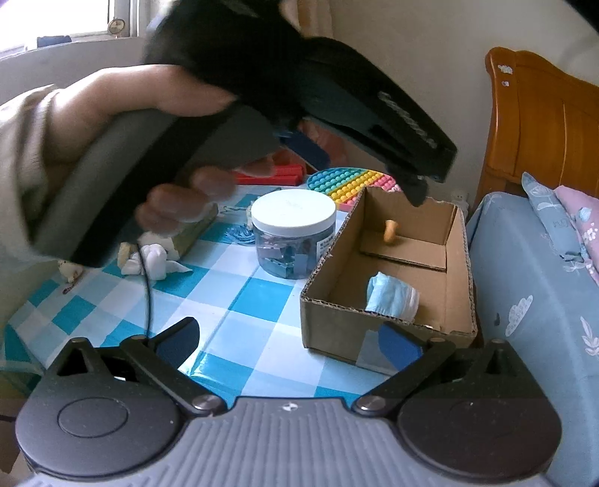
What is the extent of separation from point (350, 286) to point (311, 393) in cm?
13.5

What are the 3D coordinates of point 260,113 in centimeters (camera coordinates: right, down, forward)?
(-1.3, -6.3, 11.1)

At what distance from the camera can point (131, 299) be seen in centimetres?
29.9

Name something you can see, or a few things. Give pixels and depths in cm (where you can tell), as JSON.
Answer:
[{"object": "white-lidded jar", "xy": [293, 232], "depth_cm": 28.8}, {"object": "open cardboard box", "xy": [337, 315], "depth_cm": 19.7}, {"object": "white cloth", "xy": [157, 260], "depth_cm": 30.5}, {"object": "small plush", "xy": [69, 269], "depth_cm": 30.9}, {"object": "gold tissue pack", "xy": [194, 228]}, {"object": "folded blue face mask", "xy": [392, 297], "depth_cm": 23.2}]

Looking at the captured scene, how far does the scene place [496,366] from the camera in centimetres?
7.0

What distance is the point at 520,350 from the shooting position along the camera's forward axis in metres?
0.465

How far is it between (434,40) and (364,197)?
1013 mm

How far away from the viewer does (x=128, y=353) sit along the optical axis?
73 mm

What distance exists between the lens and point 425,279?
0.305 metres

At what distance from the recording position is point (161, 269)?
0.310 metres

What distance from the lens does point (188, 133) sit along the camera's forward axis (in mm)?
100

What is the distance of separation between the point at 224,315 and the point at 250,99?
0.736 ft

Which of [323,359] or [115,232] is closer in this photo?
[115,232]

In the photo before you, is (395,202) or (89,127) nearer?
(89,127)

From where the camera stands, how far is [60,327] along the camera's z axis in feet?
0.824

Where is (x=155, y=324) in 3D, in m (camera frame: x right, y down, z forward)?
(-0.144, 0.071, 0.266)

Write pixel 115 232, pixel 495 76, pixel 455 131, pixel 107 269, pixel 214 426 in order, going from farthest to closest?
pixel 455 131 → pixel 495 76 → pixel 107 269 → pixel 115 232 → pixel 214 426

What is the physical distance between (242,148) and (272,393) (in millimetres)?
182
